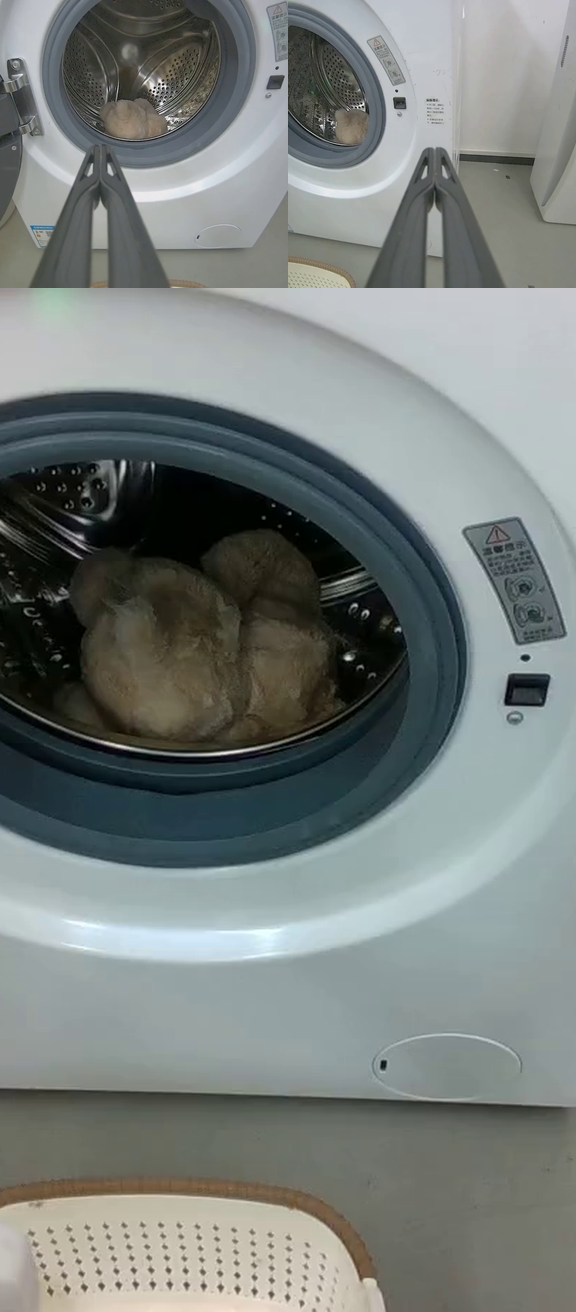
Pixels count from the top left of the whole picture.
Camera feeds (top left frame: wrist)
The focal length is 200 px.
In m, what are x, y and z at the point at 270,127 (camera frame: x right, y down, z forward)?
(0.222, -0.030, 0.392)

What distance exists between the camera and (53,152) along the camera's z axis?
0.374 m

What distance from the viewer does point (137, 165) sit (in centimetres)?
41.4

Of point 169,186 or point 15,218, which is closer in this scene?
point 169,186

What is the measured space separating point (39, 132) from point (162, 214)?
0.326 metres

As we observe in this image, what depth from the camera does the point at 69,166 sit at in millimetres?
396

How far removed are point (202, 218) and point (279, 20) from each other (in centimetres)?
40.5

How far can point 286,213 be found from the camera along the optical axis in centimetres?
73.4

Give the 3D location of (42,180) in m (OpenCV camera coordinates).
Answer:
(-0.213, 0.078, 0.385)

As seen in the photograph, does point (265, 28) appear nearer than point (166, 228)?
Yes

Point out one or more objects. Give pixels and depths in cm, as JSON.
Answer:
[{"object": "toy", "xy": [134, 119], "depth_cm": 52.3}]

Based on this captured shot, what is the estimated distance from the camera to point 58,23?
0.257m

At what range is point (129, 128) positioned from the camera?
517 mm

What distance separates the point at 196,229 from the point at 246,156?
0.224m

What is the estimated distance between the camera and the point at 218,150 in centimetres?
41.6

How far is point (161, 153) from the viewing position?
1.357ft

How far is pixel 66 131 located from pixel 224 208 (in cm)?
38.7

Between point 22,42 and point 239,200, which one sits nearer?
point 22,42
